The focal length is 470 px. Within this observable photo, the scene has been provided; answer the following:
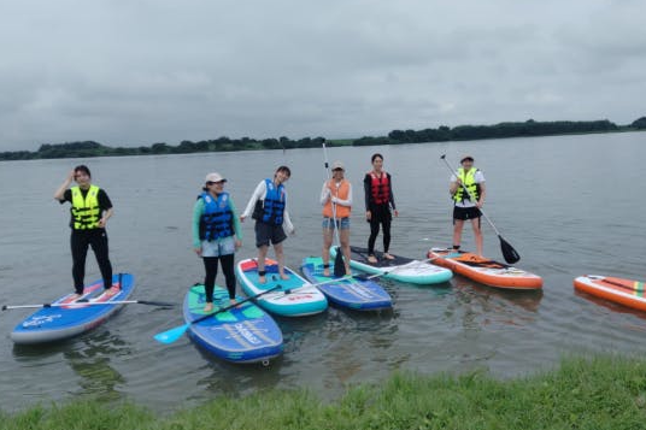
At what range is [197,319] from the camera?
7.35 meters

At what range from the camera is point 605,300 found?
8.02 meters

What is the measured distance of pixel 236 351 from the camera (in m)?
6.13

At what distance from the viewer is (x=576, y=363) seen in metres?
5.09

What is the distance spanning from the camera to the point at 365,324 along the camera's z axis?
7.69 m

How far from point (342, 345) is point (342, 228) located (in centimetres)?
304

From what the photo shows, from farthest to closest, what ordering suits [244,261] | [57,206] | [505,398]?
[57,206] > [244,261] > [505,398]

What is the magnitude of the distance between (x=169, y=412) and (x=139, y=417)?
0.54 metres

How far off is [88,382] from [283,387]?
8.76 feet

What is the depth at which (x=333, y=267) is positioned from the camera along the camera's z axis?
10.5 meters

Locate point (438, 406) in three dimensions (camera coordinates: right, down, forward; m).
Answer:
(1.07, 1.78, 4.34)

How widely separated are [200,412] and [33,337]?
413 centimetres

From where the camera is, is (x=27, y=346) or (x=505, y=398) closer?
(x=505, y=398)

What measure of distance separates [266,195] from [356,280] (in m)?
2.41

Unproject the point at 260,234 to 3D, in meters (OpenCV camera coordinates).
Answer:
(-1.15, 0.36, 8.78)

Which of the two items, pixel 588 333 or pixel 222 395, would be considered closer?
pixel 222 395

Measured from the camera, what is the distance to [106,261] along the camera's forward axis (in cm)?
893

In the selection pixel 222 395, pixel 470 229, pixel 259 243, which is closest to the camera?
pixel 222 395

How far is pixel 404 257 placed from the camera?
1183cm

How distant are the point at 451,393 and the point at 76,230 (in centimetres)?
688

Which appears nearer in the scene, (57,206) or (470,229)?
(470,229)

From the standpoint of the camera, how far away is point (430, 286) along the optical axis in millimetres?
9527

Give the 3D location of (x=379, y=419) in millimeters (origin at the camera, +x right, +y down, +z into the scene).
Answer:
(508, 1848, 4238)
